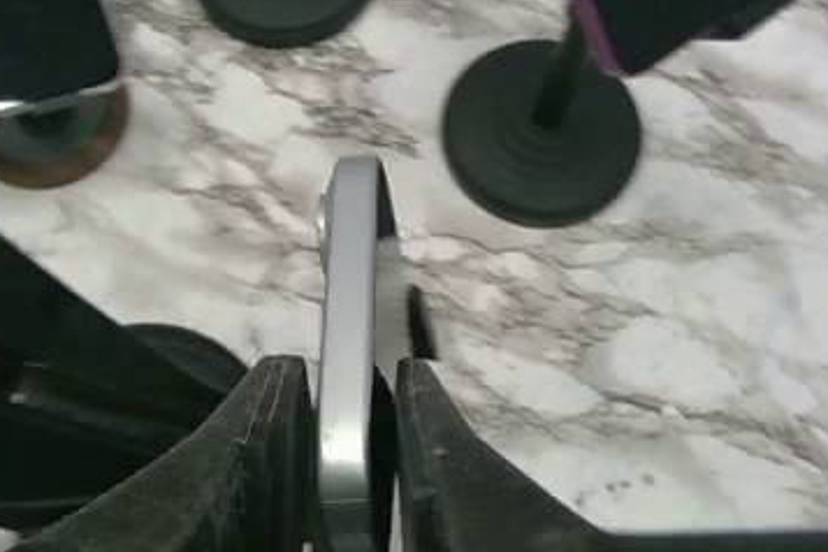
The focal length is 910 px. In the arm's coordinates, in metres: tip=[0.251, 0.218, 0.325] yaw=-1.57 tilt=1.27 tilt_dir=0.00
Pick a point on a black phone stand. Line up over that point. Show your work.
Black phone stand: at (543, 133)
Spot straight below the gripper: (347, 380)
Offset right in the image ≈ 0.094 m
Offset up in the image ≈ 0.215 m
Image right, in the arm's axes = (cos(yaw), sin(yaw)) = (cos(-1.57), sin(-1.57)) = (0.001, -1.000)
Image up, in the arm's axes = (-sin(yaw), cos(yaw)) = (1.000, 0.001)
Move = offset right * image right + offset up * image up = 0.094 * (0.001, -1.000) + 0.215 * (1.000, 0.001) = (0.215, -0.094) m
Target = tip + move = (0.251, 0.218) + (0.215, -0.094) = (0.466, 0.124) m
Length of the move = sqrt(0.215^2 + (-0.094)^2) = 0.235 m
Already lined up (within 0.02 m)? 0.235 >= 0.02, so no
